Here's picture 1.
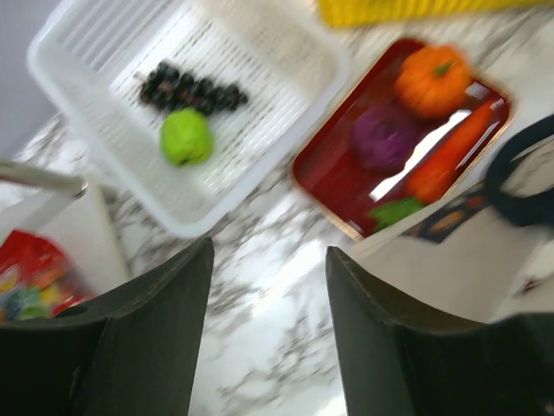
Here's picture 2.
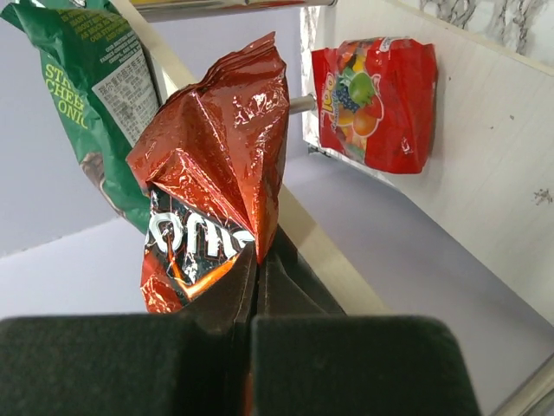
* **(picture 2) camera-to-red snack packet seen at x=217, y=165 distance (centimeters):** 13.5
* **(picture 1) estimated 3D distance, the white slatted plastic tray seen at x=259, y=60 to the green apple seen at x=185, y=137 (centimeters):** 15.9
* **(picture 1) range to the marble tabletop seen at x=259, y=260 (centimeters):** 43.9
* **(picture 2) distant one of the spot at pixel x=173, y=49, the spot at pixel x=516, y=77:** spot at pixel x=173, y=49
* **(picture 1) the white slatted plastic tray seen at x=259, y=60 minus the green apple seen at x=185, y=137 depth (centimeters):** 6.3
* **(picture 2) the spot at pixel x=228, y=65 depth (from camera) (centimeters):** 13.0
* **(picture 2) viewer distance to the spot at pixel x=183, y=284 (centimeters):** 17.1
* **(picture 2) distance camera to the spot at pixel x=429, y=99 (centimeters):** 35.5
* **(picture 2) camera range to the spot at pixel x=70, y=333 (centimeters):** 3.3
